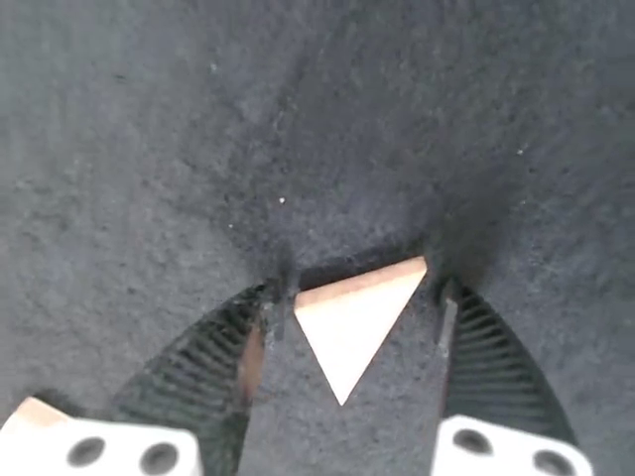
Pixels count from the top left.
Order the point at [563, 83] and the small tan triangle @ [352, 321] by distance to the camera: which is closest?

the point at [563, 83]

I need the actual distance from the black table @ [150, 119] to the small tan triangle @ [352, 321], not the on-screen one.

around 6.8 cm

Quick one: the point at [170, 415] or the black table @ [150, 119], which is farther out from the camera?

the black table @ [150, 119]

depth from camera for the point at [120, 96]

around 10.2 cm

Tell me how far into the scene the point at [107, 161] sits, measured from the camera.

around 10.9 cm

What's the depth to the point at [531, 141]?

around 9.8 cm

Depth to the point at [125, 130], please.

around 10.5 cm

